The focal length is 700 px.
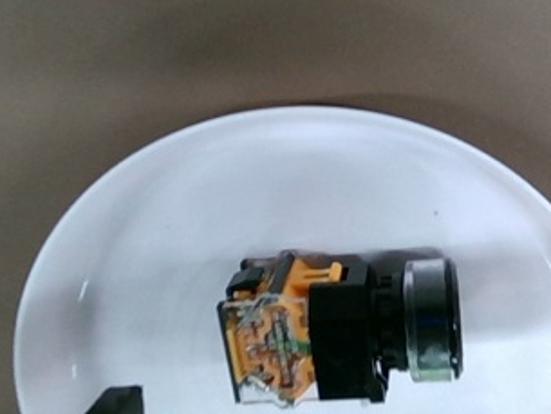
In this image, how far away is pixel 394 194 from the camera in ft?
0.683

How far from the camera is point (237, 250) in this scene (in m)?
0.225

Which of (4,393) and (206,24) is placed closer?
(206,24)

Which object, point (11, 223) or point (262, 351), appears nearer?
point (262, 351)

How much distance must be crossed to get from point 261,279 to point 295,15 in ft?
0.255

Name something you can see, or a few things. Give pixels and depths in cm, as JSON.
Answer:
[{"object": "orange switch", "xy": [338, 328], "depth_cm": 19.7}]

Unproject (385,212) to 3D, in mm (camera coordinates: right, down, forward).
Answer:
(34, 2, 212)

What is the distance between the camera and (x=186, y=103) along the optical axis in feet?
0.701

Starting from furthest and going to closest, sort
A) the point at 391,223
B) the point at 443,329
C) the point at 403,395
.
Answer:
the point at 403,395
the point at 391,223
the point at 443,329

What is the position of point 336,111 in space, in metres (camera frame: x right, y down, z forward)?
(0.017, -0.026, 0.188)

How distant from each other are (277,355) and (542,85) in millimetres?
109

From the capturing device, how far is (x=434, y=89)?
0.199m

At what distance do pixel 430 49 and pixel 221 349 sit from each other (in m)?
0.119

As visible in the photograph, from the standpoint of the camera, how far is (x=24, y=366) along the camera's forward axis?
0.761 ft

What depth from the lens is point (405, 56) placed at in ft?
0.646

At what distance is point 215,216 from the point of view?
221mm

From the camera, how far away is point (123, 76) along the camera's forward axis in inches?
8.38

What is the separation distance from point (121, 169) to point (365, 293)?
0.077 meters
